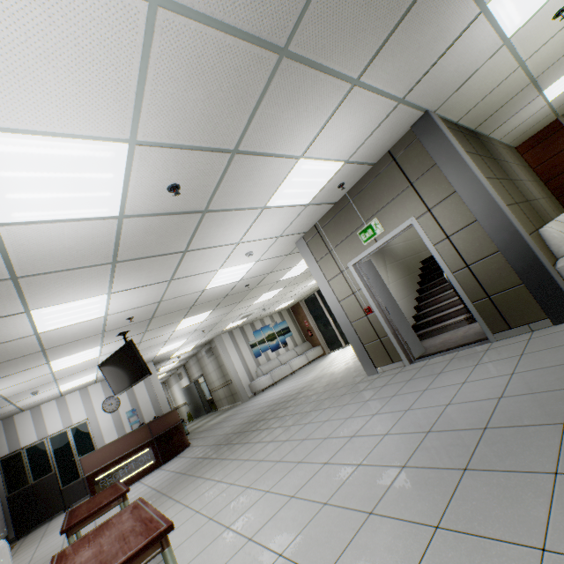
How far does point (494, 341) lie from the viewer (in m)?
4.02

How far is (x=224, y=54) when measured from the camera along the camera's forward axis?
203 centimetres

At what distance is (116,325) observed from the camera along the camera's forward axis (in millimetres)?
5984

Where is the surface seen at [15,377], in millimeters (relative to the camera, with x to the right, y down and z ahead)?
(-5642, 2024, 5969)

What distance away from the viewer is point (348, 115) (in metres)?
3.29

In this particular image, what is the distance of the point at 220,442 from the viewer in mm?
6758

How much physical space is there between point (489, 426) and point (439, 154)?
350cm

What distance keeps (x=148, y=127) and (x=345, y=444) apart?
12.1 feet

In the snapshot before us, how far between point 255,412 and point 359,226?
6.34 m

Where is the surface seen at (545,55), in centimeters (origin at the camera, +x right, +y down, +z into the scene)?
(389, -334, 415)

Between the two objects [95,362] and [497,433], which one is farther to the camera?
[95,362]

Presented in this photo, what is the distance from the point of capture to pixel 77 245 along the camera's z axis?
3.14 m

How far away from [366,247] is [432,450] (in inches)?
141

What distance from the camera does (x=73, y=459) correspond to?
8.79 metres

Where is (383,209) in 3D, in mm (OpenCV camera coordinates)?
(1740, -1243, 4820)

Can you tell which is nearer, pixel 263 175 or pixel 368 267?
pixel 263 175

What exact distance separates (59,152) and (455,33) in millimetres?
3893

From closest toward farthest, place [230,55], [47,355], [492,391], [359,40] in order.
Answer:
[230,55]
[359,40]
[492,391]
[47,355]

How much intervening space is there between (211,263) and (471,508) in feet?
15.5

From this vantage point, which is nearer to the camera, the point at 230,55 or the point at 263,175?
the point at 230,55

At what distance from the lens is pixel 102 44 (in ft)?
5.46

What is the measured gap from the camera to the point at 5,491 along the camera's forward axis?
784 centimetres

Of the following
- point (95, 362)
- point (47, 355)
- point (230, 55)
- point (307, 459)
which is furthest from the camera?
point (95, 362)
